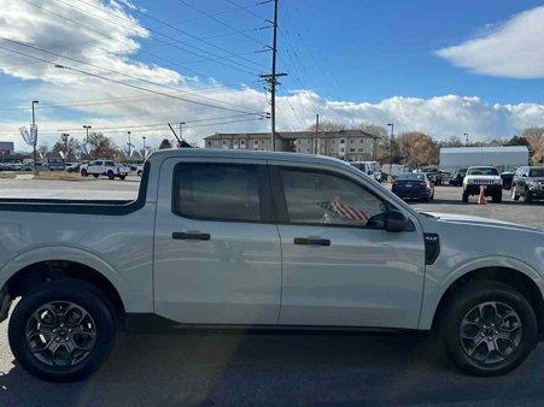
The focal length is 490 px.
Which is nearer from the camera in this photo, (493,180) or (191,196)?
(191,196)

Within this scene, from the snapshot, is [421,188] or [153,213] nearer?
[153,213]

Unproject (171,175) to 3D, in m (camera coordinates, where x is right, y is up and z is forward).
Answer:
(-0.81, 0.23, 4.01)

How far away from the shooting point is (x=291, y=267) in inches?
153

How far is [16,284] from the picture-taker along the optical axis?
401cm

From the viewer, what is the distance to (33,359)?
3843 mm

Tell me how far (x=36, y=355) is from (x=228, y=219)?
1884 millimetres

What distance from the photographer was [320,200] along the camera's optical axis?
13.3ft

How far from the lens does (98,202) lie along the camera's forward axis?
4.22 m

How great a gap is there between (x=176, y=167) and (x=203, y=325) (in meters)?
1.30

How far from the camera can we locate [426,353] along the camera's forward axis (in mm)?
4669

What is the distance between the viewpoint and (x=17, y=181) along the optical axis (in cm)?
4180

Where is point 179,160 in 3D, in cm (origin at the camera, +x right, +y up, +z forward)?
(-76, 35, 406)

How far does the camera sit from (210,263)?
3859 millimetres

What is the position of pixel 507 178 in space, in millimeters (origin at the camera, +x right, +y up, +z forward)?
(19297, 1998, 41055)

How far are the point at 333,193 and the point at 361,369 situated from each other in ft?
5.24

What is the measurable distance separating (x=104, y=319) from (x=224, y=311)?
3.14 ft

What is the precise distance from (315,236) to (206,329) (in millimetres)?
1161

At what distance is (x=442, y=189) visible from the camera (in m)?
41.2

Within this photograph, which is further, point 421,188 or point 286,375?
point 421,188

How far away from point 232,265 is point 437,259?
1.65m
